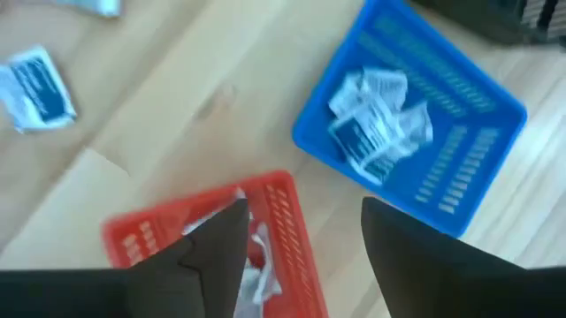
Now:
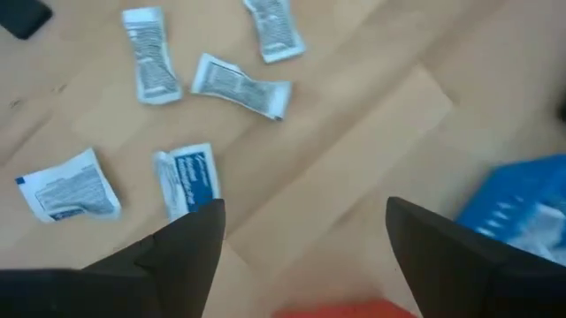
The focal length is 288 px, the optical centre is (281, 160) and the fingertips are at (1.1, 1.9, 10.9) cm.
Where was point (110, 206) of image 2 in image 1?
out of view
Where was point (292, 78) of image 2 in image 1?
out of view
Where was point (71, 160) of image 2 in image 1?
out of view
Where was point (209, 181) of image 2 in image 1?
[55, 87]
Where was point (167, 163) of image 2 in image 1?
[6, 75]
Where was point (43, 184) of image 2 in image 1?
out of view
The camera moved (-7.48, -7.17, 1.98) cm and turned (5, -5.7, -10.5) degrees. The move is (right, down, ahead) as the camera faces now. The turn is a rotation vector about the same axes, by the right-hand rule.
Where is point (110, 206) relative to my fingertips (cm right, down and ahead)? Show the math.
Same point in image 1: out of view, so can't triangulate
Depth ≈ 18.1 cm
Right of the camera ≈ -10.9 cm
Down from the camera ≈ 2.9 cm
From the fingertips = (right, down, depth) - fingertips = (-10.9, 2.9, 18.1) - (1.1, 1.9, 10.9) = (-12.0, 1.0, 7.2) cm
Would the fingertips close on that exact spot? no
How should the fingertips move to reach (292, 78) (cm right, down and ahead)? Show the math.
Same point in image 1: out of view, so can't triangulate
Depth ≈ 19.8 cm
Right of the camera = (x - centre x) * depth / focal length = (292 - 281) * 19.8 / 288 = 0.8 cm
Down from the camera = (y - centre y) * depth / focal length = (78 - 160) * 19.8 / 288 = -5.6 cm
From the fingertips = (right, down, depth) - fingertips = (0.8, -5.6, 19.8) - (1.1, 1.9, 10.9) = (-0.3, -7.5, 8.9) cm
Would the fingertips close on that exact spot? no
